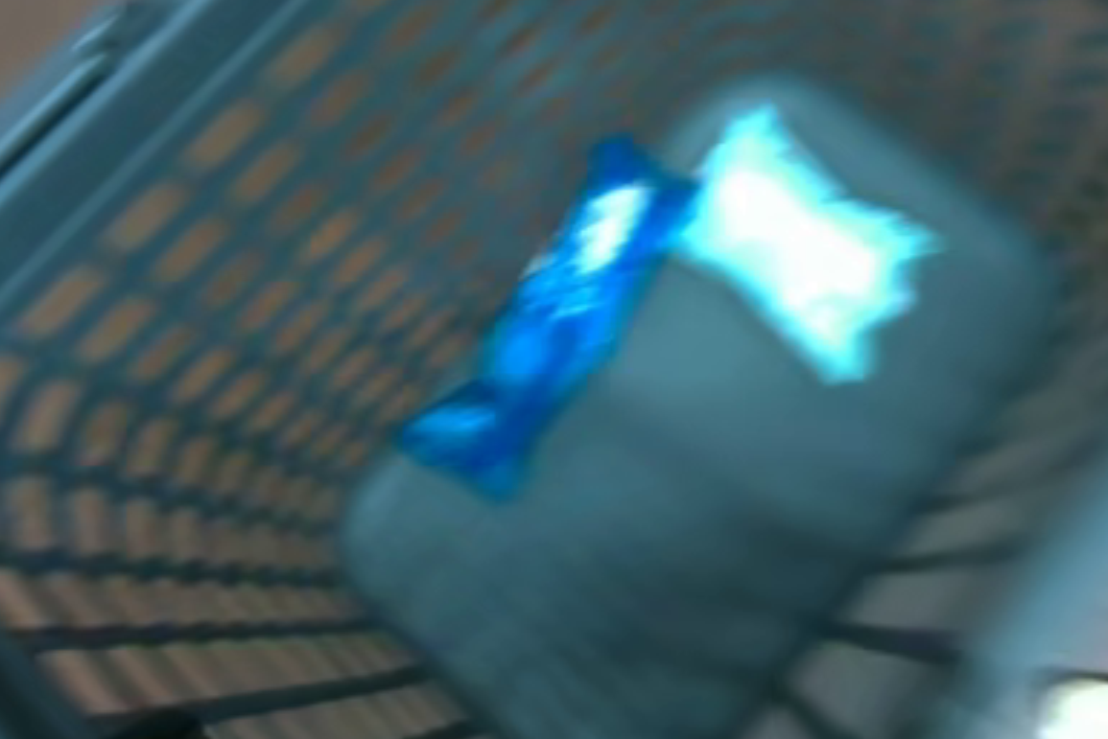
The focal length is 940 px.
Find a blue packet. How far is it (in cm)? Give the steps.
Position in the image: (470, 435)
Edge pixels: (451, 471), (658, 167)
Size in pixels = √((658 − 451)² + (471 − 167)²) = 368 px
True size ≈ 18.6 cm
Distance = focal length × true size ÷ size in pixels = 940 × 18.6 ÷ 368 = 47.5 cm
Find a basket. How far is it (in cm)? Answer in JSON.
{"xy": [113, 355], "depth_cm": 30.8}
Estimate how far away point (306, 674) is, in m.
0.36
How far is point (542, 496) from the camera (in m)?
0.47
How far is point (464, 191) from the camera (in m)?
0.40
